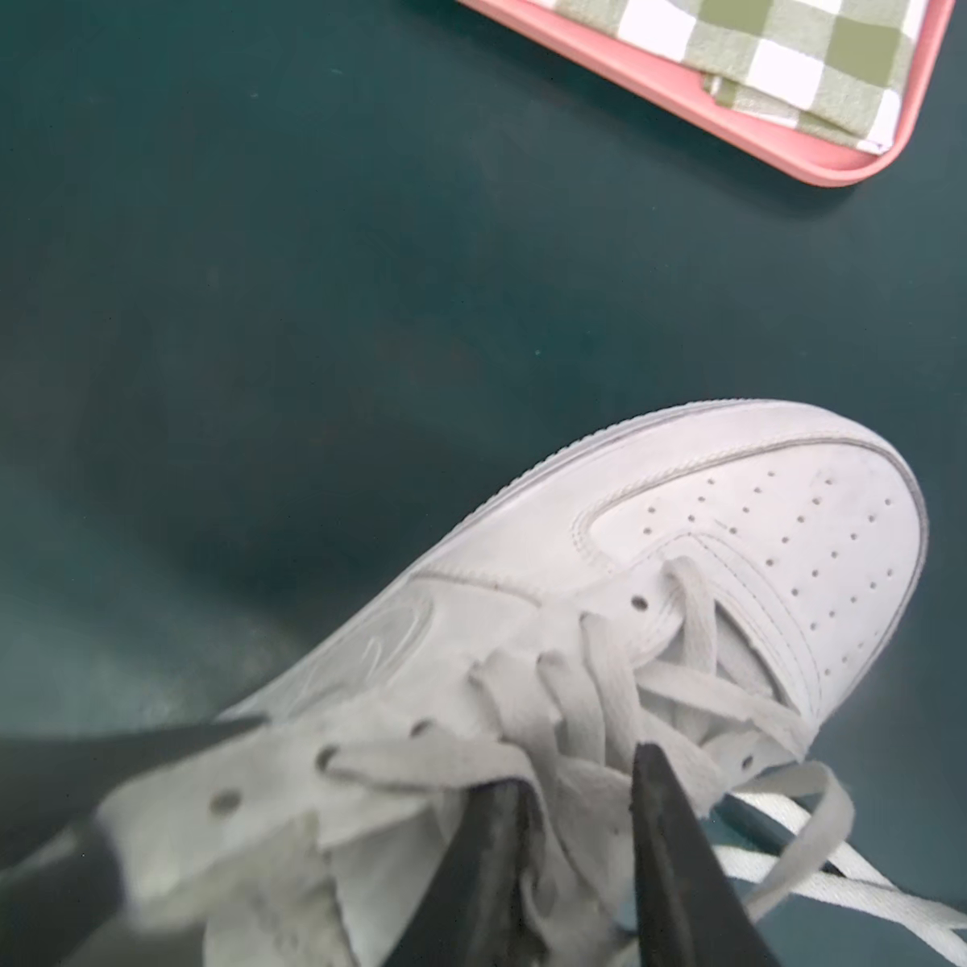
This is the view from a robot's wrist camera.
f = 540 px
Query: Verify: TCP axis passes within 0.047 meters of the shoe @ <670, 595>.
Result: yes
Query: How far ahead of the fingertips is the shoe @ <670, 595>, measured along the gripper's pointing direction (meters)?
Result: around 0.036 meters
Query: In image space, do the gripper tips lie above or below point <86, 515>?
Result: below
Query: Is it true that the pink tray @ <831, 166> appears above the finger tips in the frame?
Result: yes
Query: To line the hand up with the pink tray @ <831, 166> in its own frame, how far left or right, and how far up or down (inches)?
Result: right 4.0 inches; up 3.7 inches
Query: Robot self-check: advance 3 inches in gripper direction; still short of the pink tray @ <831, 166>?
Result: yes
